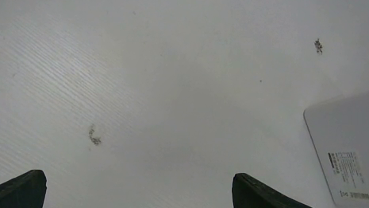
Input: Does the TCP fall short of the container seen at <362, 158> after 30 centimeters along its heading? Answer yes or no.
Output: No.
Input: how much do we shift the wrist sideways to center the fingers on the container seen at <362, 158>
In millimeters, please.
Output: Right by 260 millimeters.
